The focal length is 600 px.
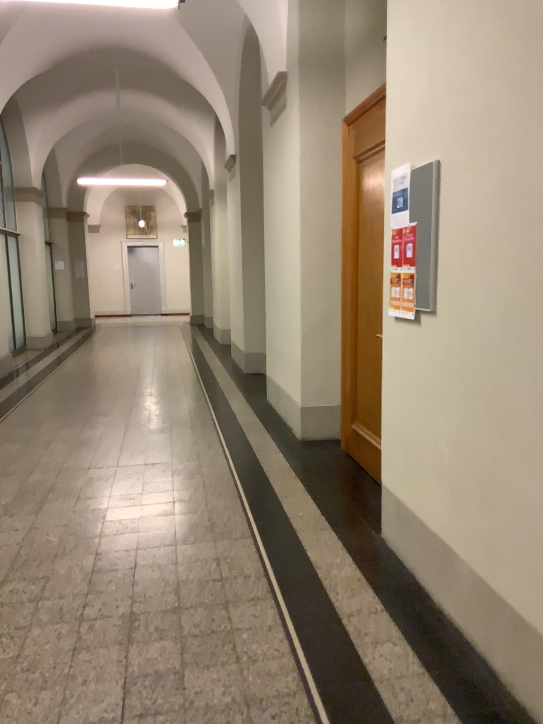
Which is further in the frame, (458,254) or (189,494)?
(189,494)

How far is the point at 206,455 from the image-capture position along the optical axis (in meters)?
4.55

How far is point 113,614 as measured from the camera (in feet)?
8.14

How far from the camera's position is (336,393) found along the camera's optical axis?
16.0 ft

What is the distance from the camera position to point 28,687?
205 centimetres

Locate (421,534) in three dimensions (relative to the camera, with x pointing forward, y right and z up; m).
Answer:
(2.69, 0.68, -0.81)

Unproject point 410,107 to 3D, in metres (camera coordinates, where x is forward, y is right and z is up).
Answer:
(2.57, 0.60, 1.06)

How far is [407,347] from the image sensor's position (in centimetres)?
279

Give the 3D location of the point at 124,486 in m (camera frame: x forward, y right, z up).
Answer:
(3.93, -0.96, -0.87)

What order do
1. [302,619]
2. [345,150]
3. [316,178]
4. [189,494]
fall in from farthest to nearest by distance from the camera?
[316,178]
[345,150]
[189,494]
[302,619]

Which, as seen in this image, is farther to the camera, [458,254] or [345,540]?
[345,540]

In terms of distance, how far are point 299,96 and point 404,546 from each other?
353 cm

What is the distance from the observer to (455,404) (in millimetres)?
2318

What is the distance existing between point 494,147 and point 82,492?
123 inches

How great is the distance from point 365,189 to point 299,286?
1129mm

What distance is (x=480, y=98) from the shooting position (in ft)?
6.59

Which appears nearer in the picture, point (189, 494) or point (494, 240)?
point (494, 240)

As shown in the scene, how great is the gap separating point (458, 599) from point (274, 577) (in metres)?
0.84

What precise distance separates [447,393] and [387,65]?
1.56m

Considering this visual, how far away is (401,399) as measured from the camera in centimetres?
288

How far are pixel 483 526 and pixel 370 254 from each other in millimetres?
2253

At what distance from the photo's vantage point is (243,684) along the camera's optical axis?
80.9 inches

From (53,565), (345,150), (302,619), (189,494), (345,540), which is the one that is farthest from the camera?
(345,150)
